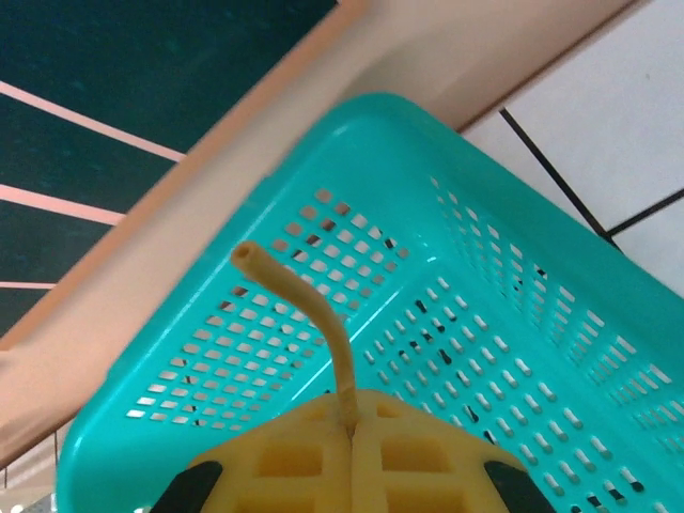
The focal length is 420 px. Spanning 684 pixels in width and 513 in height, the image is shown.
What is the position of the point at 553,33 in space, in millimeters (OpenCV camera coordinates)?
(119, -128, 236)

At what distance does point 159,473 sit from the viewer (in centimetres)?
24.3

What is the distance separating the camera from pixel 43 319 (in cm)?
28.4

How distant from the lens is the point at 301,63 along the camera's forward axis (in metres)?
0.200

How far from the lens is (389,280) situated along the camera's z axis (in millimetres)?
247

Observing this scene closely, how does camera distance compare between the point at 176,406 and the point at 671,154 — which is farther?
the point at 176,406

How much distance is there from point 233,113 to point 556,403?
0.210 meters

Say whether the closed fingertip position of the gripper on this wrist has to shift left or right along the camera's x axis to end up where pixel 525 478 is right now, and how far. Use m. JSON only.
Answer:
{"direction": "right", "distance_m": 0.024}

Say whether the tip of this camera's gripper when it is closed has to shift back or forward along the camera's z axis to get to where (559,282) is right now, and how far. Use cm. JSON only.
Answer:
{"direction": "forward", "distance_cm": 3.7}

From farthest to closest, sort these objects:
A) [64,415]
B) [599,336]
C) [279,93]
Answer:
[64,415] → [279,93] → [599,336]

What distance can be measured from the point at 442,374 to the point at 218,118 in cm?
17.7

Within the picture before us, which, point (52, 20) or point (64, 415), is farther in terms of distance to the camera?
point (64, 415)

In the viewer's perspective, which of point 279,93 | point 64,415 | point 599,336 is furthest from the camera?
point 64,415

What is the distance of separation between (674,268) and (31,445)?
1.891ft

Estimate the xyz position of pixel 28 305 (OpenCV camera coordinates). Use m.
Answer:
(-0.201, 0.028, 0.268)

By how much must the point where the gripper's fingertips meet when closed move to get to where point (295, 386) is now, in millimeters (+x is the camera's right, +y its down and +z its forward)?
(-32, 46, 176)

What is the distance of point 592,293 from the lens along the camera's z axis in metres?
0.120

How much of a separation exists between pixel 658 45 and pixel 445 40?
0.109 metres

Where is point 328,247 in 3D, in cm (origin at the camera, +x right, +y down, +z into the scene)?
(-0.7, -0.7, 22.2)

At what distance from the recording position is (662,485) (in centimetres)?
17.2

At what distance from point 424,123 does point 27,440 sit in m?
0.514

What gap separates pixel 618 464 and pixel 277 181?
0.193 metres

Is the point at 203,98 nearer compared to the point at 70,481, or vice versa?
the point at 203,98

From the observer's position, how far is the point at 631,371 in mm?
134

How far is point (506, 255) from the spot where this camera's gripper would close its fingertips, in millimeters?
93

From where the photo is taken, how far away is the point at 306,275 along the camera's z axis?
225 mm

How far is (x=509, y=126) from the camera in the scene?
0.247 m
